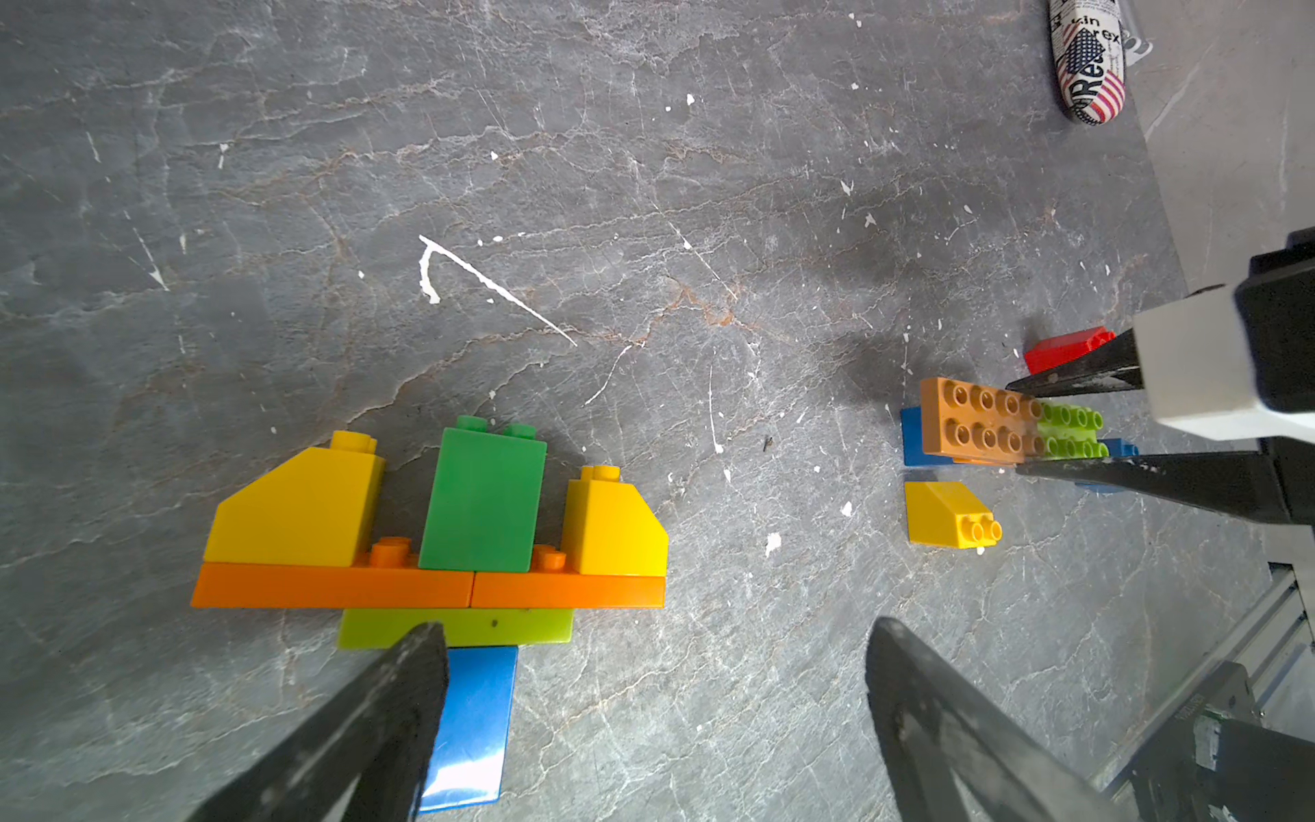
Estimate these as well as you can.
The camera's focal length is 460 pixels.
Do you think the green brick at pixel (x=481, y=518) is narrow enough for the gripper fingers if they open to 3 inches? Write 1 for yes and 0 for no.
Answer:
1
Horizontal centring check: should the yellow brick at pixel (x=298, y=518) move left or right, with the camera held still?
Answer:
Right.
